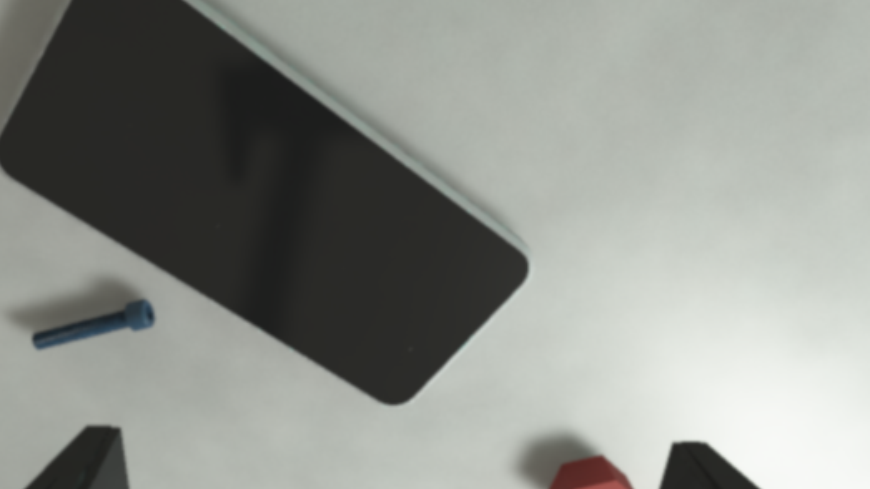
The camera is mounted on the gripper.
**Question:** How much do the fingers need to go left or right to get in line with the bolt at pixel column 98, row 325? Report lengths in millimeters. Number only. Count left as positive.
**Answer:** +85

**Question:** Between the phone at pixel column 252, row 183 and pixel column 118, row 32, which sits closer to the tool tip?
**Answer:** phone at pixel column 252, row 183

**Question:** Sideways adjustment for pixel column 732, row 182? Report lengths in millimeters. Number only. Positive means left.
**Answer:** -105

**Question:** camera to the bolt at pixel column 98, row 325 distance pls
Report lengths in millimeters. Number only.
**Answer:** 206

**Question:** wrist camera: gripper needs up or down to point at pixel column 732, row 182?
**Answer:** up

